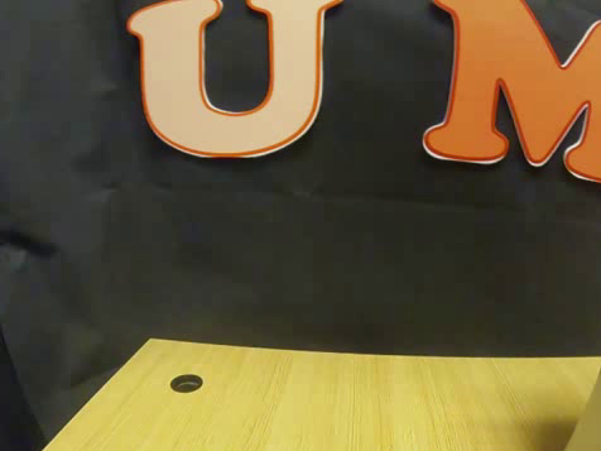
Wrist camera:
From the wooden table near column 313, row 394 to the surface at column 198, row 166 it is 41.8 cm.
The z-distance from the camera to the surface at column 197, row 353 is 64.1 cm.
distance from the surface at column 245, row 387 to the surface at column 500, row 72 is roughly 64.5 cm
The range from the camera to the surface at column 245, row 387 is 56.6 cm.
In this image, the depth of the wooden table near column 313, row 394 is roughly 55.5 cm.
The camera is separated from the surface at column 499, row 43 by 45.1 cm.
